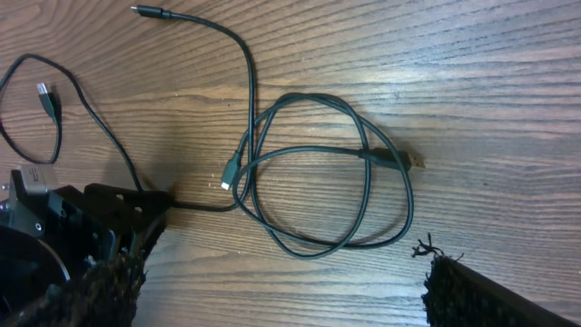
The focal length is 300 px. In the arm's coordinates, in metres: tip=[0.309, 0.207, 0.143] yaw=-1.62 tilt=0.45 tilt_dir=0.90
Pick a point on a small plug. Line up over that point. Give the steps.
Small plug: pixel (232, 166)
Where the gripper would land: (358, 176)
Gap right in the picture: about -0.114 m
Gap up in the picture: about -0.001 m
Picture right, in the arm's axes = (cos(yaw), sin(yaw)) = (cos(-1.62), sin(-1.62)) = (-0.049, -0.999)
Picture up, in the arm's axes = (-sin(yaw), cos(yaw)) = (0.999, -0.049)
Move = gap right * picture right + gap up * picture up = -0.114 * (-0.049, -0.999) + (-0.001) * (0.999, -0.049) = (0.005, 0.114) m
Target = tip + move = (0.309, 0.207) + (0.005, 0.114) = (0.314, 0.321) m
Distance to move = sqrt(0.005^2 + 0.114^2) = 0.114 m
Lined up before moving (within 0.02 m)? 0.114 >= 0.02, so no
